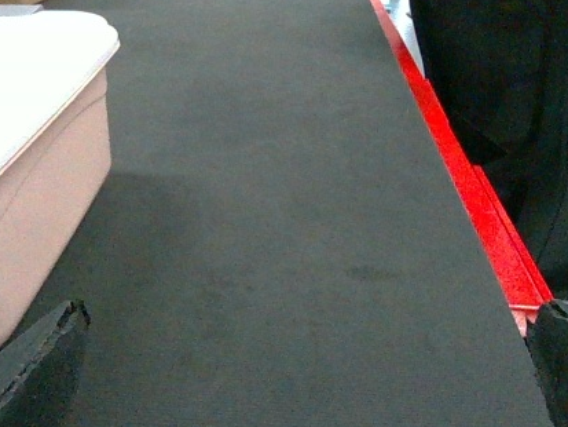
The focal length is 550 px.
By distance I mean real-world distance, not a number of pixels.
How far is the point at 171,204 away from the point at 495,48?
25.78 inches

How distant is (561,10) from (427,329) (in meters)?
0.585

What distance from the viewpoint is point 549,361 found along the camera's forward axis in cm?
9.7

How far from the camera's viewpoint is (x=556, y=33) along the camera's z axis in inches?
31.33

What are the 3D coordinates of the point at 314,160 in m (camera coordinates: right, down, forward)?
(0.033, -0.058, 0.609)

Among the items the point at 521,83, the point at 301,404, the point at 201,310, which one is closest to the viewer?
the point at 301,404

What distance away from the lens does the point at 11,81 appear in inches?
13.86

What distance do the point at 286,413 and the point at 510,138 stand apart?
2.477 feet

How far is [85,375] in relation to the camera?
35.2 centimetres

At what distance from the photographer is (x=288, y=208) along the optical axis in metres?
0.522

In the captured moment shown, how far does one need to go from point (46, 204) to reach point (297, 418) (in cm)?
22.7

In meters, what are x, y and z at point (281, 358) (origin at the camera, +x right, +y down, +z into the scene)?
(-0.002, 0.096, 0.370)

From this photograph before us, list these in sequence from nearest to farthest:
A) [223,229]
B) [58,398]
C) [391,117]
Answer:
[58,398]
[223,229]
[391,117]

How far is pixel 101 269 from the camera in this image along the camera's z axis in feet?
1.432

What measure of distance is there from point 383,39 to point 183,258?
0.698 m

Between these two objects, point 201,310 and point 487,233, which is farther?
point 487,233

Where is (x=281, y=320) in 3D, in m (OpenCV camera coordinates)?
(-0.002, 0.076, 0.399)

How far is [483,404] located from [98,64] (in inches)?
14.39

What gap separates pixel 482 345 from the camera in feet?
1.271

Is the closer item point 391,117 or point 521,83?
point 391,117

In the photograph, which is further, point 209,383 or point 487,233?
point 487,233

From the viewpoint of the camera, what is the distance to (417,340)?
1.271ft

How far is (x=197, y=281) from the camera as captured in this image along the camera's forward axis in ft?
1.408
